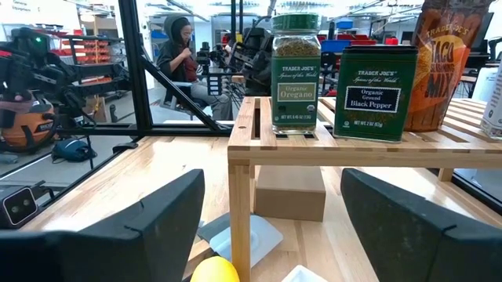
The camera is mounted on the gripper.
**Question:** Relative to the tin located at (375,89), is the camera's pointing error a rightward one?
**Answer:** No

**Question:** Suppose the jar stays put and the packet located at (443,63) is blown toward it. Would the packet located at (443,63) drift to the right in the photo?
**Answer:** No

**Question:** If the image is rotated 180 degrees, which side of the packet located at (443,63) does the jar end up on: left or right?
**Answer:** Right

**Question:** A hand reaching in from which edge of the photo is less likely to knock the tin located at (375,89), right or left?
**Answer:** Left

